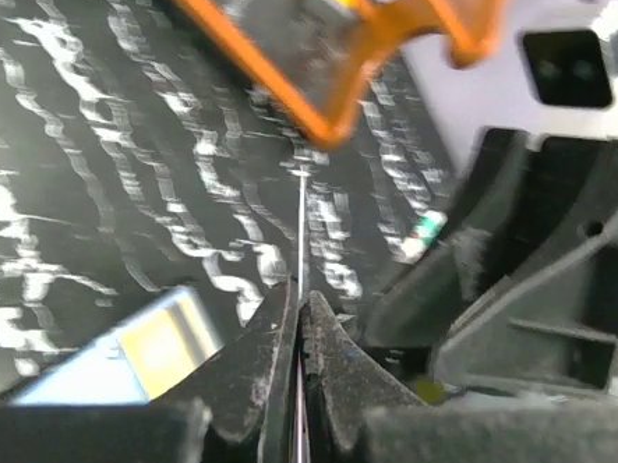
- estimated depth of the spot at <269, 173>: 47.0 centimetres
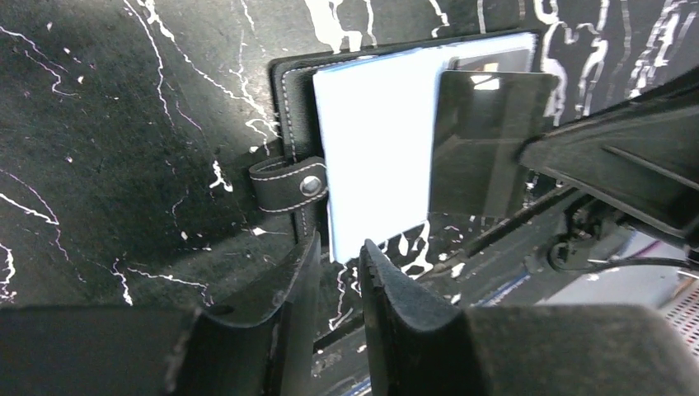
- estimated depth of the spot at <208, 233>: 16.7 centimetres
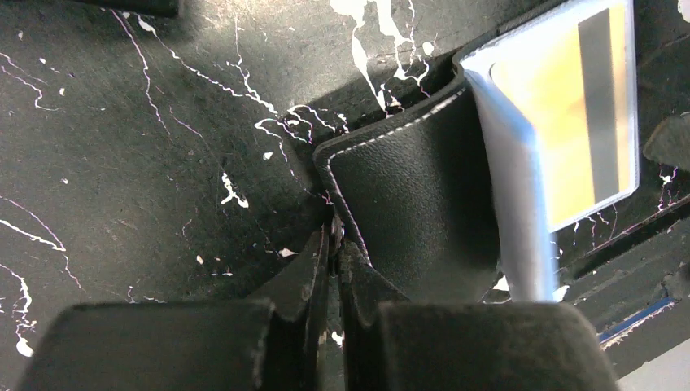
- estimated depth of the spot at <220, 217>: 13.6 centimetres
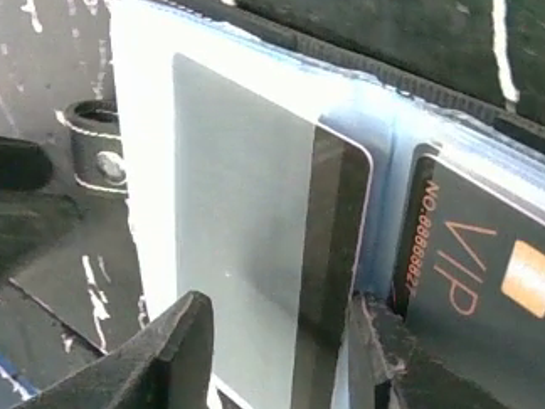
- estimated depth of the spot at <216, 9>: 15.7 centimetres
